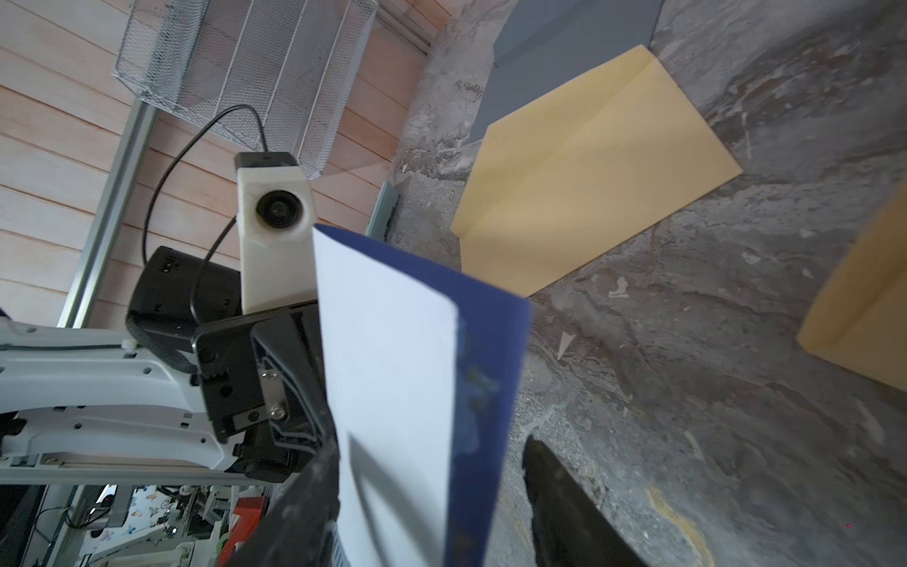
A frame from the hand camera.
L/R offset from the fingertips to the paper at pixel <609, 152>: 12.6 centimeters to the right
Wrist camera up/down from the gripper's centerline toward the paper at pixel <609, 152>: up
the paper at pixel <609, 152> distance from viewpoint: 23.4 centimeters
